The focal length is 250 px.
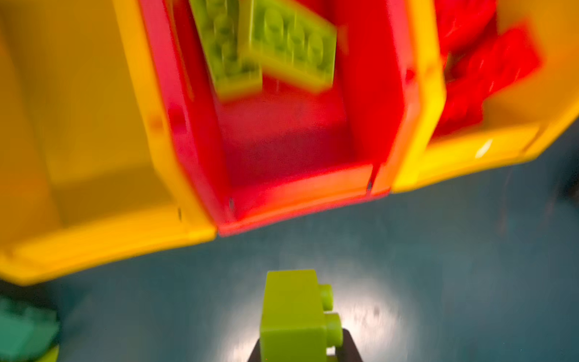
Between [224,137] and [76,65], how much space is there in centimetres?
11.0

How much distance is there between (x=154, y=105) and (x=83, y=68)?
0.394 feet

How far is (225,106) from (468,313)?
267 mm

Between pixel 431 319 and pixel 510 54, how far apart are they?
199 millimetres

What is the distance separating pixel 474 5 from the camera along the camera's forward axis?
150 mm

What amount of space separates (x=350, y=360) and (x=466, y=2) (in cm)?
19.2

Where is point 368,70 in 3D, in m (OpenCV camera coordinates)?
(0.048, -0.061, 0.149)

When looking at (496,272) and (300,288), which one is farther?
(496,272)

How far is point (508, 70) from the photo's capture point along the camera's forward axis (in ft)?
0.521

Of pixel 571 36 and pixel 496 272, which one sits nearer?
pixel 571 36

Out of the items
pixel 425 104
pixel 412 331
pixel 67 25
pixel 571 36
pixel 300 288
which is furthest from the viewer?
pixel 412 331

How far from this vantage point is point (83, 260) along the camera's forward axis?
15.0 centimetres

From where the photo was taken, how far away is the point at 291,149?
19.0 cm

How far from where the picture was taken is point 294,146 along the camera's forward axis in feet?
0.624

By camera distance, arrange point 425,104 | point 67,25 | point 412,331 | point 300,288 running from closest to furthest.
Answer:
point 300,288 → point 425,104 → point 67,25 → point 412,331

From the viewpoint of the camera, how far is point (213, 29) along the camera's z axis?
0.525ft

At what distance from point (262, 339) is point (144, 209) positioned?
10.8cm

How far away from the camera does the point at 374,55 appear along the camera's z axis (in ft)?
0.454

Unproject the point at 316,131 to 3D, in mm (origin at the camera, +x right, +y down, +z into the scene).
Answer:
(21, -35, 191)

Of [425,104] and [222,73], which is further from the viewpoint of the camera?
[222,73]

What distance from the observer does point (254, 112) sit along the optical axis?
0.188 meters

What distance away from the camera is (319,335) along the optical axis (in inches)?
2.75

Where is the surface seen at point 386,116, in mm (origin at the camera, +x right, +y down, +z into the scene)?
(55, -33, 136)
